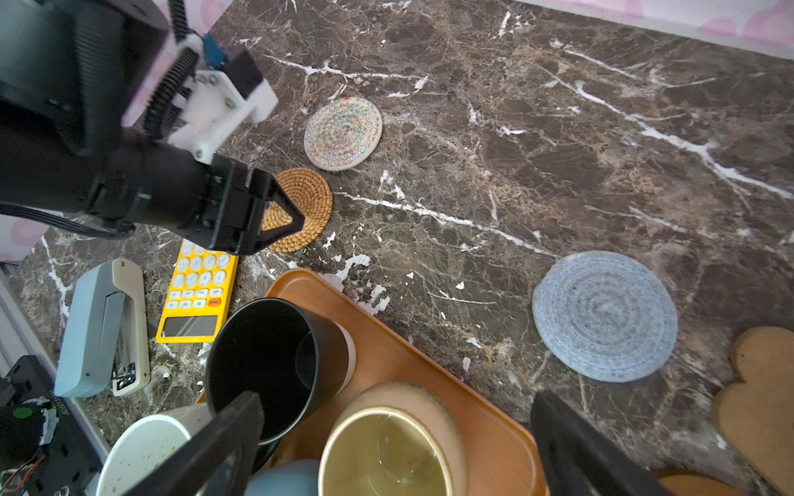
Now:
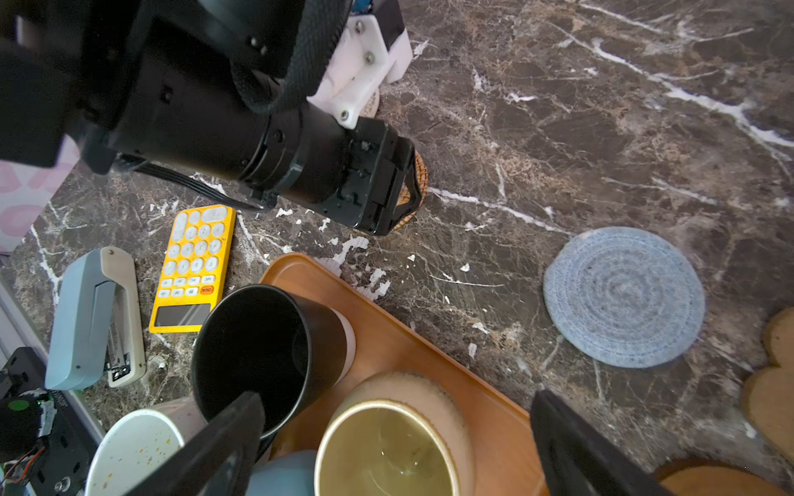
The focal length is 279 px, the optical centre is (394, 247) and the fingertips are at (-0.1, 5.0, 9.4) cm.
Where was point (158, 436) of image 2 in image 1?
[164, 443]
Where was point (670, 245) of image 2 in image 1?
[646, 269]
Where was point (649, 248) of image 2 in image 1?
[627, 271]
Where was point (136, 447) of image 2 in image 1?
[143, 452]
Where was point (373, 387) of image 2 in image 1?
[373, 396]
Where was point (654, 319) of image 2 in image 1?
[632, 337]
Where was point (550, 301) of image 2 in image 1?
[538, 318]
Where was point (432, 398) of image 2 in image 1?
[429, 407]
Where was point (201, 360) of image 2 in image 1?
[214, 367]
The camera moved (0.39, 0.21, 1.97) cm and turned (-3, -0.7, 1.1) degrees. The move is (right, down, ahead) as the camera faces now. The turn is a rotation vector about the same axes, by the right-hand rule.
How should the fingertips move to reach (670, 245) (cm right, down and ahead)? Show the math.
Match in image 1: (646, 269)
Lens distortion: small
Without the rotation = (646, 269) rotated by (3, 0.7, -1.1) degrees = (652, 250)
Parallax in x = 652 - 670 = -18 px
Pixels from centre = 652 - 394 = 258 px
Depth = (focal length × move right - pixels from centre × move ahead) / parallax = (279 × 0.39 - 258 × 1.97) / (-18) = (108.81 - 508.26) / (-18) = -399.45 / (-18) = 22.2 cm
Right of the camera = (x - centre x) × depth / focal length = (670 - 394) × 22.2 / 279 = 22.0 cm
Down from the camera = (y - centre y) × depth / focal length = (245 - 247) × 22.2 / 279 = -0.2 cm
From the fingertips = (right, down, depth) - fingertips = (22.0, -0.2, 22.2) - (-0.1, 5.0, 9.4) = (22.1, -5.2, 12.8) cm
Between the fingers? no
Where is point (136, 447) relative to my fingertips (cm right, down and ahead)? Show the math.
Match in image 1: (143, 452)
Lens distortion: small
Without the rotation = (143, 452) rotated by (3, 0.7, -1.1) degrees = (162, 433)
Parallax in x = 162 - 136 = 26 px
Pixels from centre = 162 - 394 = -232 px
Depth = (focal length × move right - pixels from centre × move ahead) / parallax = (279 × 0.39 - (-232) × 1.97) / 26 = (108.81 - (-457.04)) / 26 = 565.85 / 26 = 21.8 cm
Right of the camera ≈ -20.3 cm
Down from the camera ≈ 14.6 cm
From the fingertips = (right, down, depth) - fingertips = (-20.3, 14.6, 21.8) - (-0.1, 5.0, 9.4) = (-20.2, 9.6, 12.4) cm
Between the fingers? no
